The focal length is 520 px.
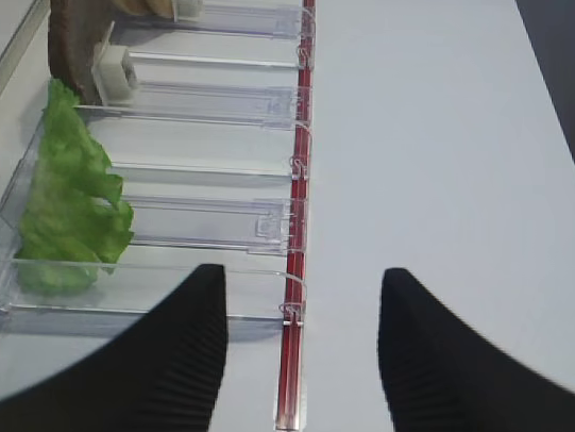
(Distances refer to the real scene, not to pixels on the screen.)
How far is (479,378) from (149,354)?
0.048 m

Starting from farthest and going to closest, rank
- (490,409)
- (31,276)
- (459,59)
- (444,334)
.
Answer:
1. (459,59)
2. (31,276)
3. (444,334)
4. (490,409)

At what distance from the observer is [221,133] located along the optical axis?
383mm

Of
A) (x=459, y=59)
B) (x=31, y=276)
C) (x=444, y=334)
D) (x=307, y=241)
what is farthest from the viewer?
(x=459, y=59)

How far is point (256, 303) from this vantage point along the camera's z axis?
309 mm

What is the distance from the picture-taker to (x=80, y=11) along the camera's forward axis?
32.4 cm

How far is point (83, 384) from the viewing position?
0.071m

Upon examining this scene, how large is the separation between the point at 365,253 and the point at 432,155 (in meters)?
0.100

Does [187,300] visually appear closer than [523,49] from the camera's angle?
Yes

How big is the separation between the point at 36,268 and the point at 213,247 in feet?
0.318

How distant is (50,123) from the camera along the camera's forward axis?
10.42 inches

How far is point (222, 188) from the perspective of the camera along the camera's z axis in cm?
35.4

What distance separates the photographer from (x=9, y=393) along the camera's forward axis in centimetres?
27.9

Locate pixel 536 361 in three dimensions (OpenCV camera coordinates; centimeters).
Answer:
(14.0, 8.1, 29.3)

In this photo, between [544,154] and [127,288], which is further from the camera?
[544,154]

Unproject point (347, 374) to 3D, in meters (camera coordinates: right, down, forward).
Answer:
(0.033, 0.086, 0.288)

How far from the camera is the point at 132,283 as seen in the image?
315 mm

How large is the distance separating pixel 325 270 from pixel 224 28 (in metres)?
0.249

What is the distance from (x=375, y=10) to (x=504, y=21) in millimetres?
120

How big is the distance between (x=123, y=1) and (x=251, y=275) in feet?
0.821

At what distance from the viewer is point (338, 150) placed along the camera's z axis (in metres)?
0.376

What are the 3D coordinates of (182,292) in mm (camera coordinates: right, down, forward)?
(-20, 15, 103)

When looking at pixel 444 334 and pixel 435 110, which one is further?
pixel 435 110
